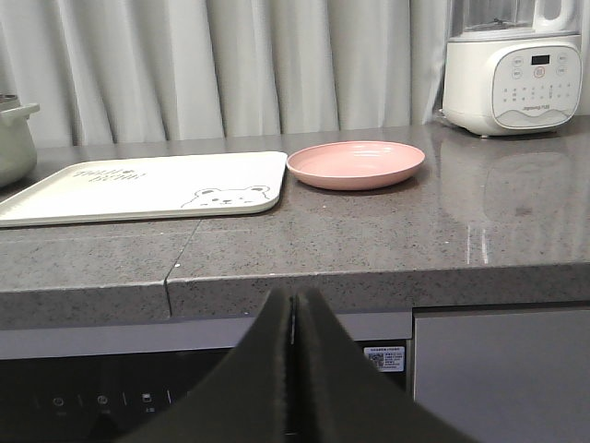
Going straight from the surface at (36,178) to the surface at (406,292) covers 0.67 metres.
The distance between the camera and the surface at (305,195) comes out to 0.61 metres.
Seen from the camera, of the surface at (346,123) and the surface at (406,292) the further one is the surface at (346,123).
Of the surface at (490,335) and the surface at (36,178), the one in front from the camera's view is the surface at (490,335).
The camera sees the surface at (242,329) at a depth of 0.45 metres.
